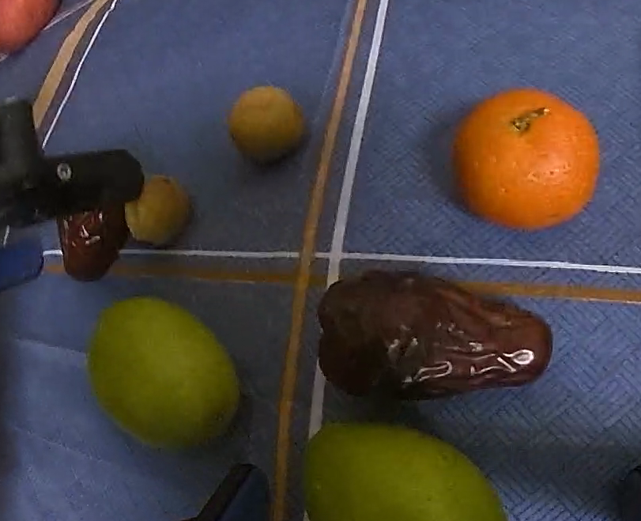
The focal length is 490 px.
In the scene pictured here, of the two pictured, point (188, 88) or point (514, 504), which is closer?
point (514, 504)

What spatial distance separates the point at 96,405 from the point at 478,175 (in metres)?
0.150

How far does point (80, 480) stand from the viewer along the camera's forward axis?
0.154 metres

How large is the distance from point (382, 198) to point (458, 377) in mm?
66

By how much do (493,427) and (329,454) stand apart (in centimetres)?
4.3

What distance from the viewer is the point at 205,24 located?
0.226 meters

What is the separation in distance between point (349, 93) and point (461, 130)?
6.2cm

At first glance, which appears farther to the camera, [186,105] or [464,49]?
[186,105]

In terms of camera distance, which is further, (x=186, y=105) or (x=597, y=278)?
(x=186, y=105)

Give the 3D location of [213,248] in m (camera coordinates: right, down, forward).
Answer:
(-0.037, -0.005, 0.164)

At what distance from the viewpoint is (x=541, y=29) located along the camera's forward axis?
15.2 cm

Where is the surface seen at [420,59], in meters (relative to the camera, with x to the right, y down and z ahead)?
(0.032, -0.074, 0.164)

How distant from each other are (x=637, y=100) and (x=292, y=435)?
150 millimetres

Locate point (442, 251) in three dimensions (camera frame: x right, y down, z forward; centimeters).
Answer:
(3.4, -0.3, 13.3)

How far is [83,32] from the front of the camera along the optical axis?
0.969 feet

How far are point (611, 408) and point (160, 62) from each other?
24.5 centimetres

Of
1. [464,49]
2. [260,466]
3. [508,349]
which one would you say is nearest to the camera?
[508,349]

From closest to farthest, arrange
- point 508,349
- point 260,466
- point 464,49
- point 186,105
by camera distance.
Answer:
point 508,349 → point 260,466 → point 464,49 → point 186,105

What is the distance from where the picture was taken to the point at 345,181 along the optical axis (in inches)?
6.08

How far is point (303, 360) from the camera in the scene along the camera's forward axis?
0.137 m

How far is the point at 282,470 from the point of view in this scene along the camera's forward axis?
0.416 feet

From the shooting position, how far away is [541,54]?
0.483ft

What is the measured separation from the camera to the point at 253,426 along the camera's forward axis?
13.5 centimetres
